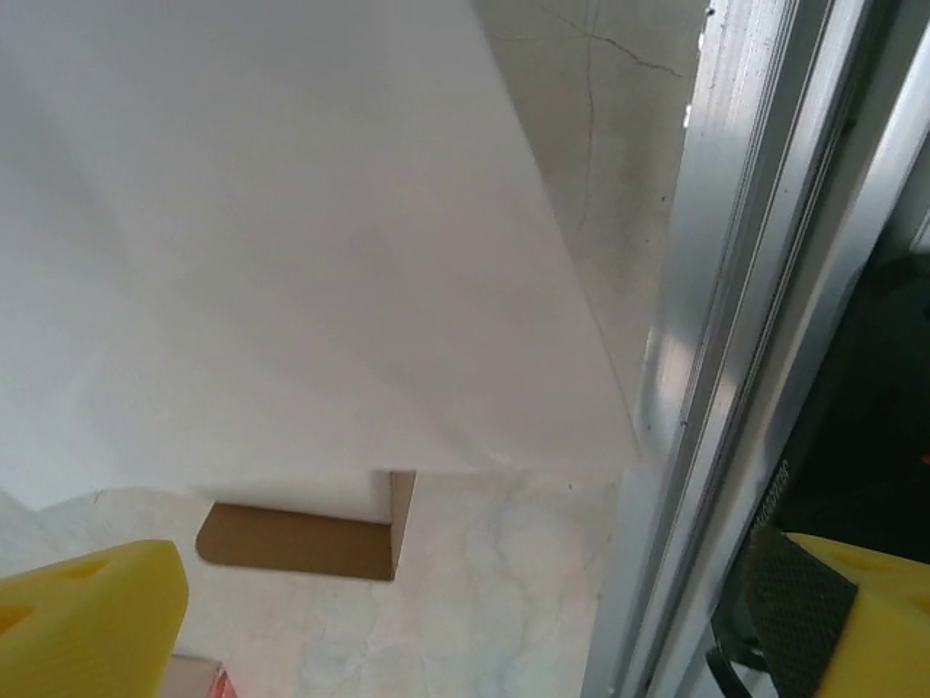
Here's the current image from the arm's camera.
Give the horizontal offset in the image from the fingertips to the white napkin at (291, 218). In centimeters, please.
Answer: Around 2.9 cm left.
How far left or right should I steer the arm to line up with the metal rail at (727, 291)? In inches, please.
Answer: I'd say 2.9 in right.
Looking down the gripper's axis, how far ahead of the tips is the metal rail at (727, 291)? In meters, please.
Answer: The metal rail at (727, 291): 0.082 m.
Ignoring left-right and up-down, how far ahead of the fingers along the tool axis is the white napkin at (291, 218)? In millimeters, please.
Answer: Something like 24 mm.
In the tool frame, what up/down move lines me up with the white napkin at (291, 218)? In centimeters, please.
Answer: Shift 5.1 cm up.
